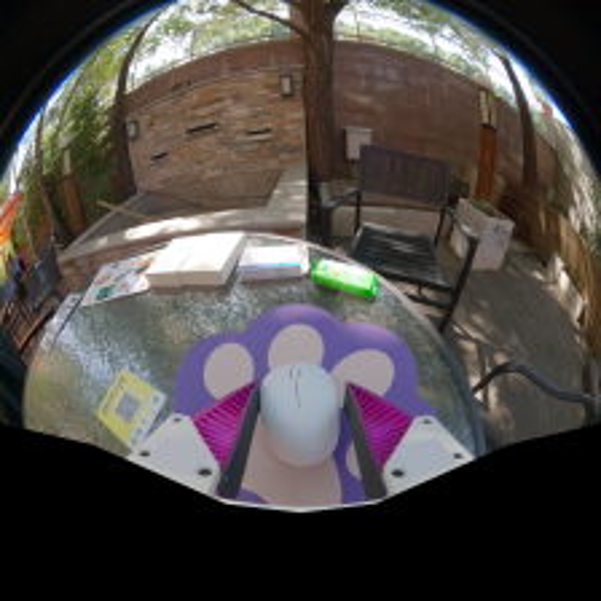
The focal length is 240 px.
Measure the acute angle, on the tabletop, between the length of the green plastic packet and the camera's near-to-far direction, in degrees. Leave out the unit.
65
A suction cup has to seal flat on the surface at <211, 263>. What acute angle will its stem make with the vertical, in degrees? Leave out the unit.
3
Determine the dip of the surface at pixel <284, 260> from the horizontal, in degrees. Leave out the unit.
3
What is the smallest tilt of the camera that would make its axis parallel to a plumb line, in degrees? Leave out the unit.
47
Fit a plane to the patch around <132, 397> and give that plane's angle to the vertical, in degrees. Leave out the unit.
90
